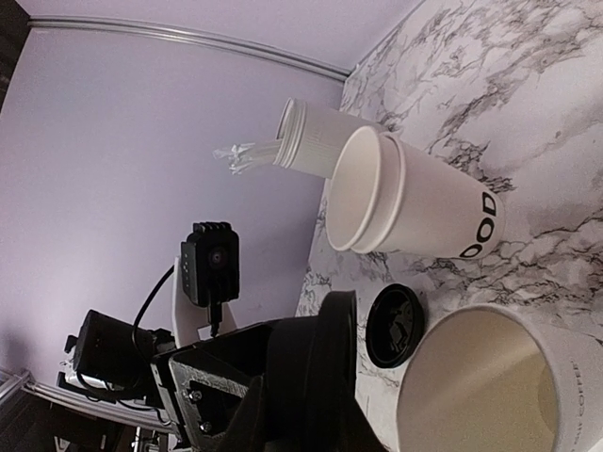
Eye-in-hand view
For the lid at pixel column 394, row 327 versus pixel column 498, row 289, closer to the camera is pixel column 498, row 289.
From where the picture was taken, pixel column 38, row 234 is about 26 inches away.
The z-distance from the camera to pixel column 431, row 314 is 11 inches.
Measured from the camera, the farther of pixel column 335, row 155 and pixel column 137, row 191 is pixel column 137, row 191.
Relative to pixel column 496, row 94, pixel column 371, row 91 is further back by 13 inches.
